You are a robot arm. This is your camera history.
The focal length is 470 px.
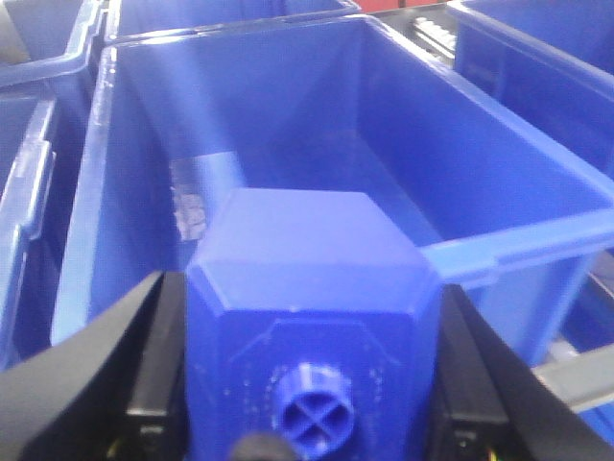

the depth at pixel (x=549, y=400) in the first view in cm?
7 centimetres
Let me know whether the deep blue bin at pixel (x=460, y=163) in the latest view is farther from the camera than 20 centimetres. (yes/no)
Yes
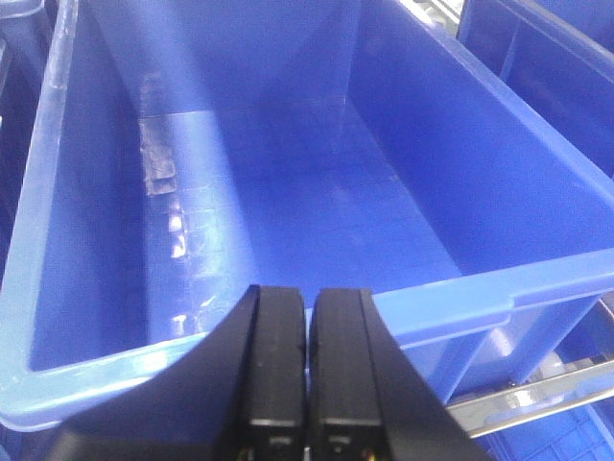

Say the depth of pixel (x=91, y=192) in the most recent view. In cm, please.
37 centimetres
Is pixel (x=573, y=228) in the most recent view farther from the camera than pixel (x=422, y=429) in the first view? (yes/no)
Yes
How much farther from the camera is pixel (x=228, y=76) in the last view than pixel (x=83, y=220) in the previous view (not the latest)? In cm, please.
29 centimetres
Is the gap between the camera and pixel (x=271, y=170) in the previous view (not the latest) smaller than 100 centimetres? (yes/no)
Yes
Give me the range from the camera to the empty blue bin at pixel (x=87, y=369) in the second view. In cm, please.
20 centimetres
